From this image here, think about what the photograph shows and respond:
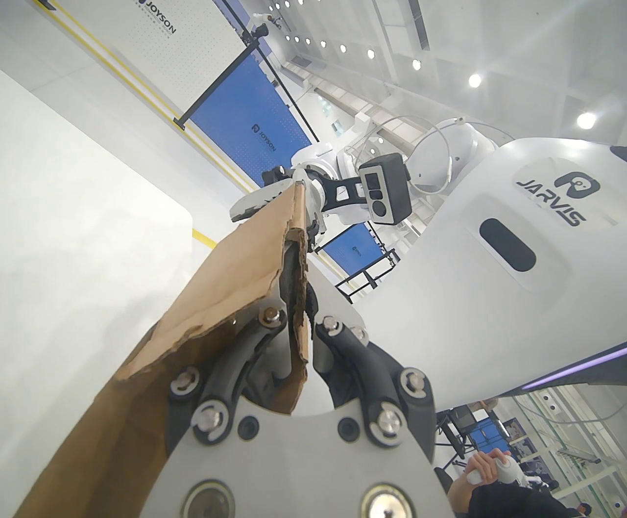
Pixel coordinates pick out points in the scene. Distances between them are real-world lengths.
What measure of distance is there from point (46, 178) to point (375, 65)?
6687 mm

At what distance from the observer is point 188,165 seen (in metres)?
2.207

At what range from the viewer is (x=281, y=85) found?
2531mm

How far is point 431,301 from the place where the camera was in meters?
0.302

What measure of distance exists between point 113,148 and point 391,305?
6.556ft

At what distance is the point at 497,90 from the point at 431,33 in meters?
1.465

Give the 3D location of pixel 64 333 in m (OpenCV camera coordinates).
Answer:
(-0.265, 0.079, 0.246)

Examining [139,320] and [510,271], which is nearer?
[510,271]

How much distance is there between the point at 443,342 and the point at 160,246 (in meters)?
0.505

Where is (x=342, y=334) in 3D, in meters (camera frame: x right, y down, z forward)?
(0.015, 0.026, 0.086)

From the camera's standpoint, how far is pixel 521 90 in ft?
10.395

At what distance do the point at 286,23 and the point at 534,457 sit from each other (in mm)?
10811

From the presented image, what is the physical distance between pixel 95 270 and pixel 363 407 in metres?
0.402

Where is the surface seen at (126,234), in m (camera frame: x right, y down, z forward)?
(-0.305, -0.050, 0.402)

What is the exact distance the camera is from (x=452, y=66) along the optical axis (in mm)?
3769

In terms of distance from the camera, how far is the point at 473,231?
26.8 cm

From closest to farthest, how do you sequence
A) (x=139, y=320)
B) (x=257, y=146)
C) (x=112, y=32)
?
(x=139, y=320) → (x=112, y=32) → (x=257, y=146)

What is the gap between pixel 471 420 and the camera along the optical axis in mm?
3185

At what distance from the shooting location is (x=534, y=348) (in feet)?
0.695

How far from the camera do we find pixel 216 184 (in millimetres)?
2478

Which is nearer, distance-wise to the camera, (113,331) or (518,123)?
(113,331)

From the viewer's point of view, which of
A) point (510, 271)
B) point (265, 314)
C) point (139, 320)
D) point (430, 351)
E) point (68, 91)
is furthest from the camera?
point (68, 91)

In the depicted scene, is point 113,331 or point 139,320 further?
point 139,320
